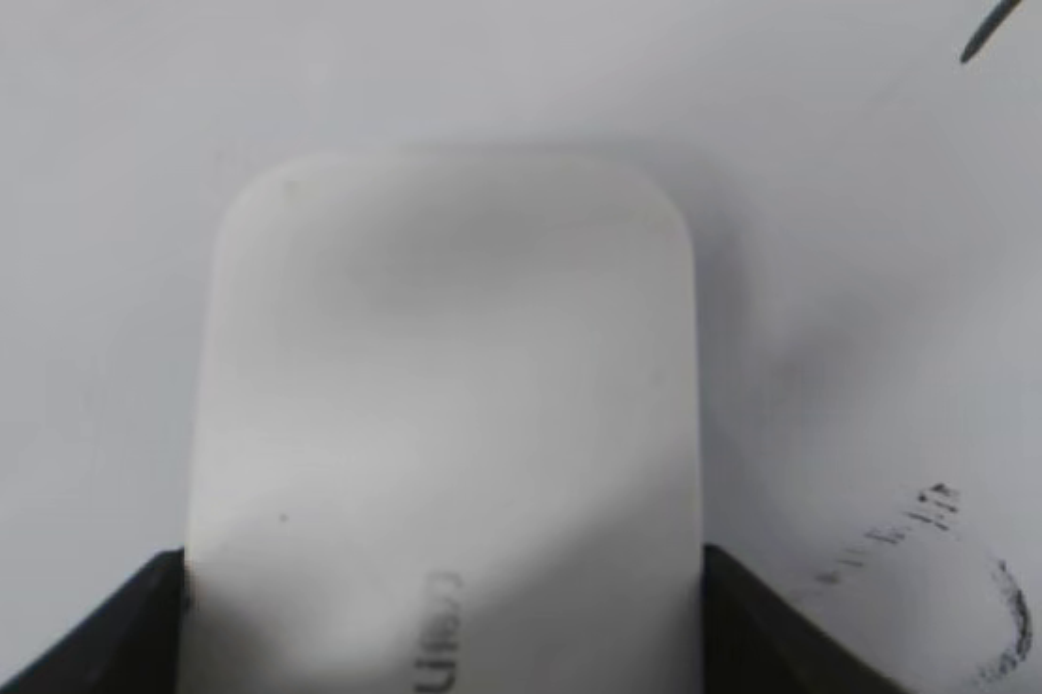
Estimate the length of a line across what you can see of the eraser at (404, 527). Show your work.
Actual size ≈ 6.0 cm
Edge pixels: (189, 527), (700, 527)
Size in the image = 700 − 189 = 511 px
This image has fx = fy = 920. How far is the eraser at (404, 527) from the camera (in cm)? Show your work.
Distance from the camera = focal length × actual size / size in the image = 920 × 6.0 / 511 = 10.8 cm
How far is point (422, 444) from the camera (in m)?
0.110
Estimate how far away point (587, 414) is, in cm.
11.2
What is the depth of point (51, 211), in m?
0.163
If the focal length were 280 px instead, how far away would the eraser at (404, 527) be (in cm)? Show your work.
Distance from the camera = focal length × actual size / size in the image = 280 × 6.0 / 511 = 3.3 cm
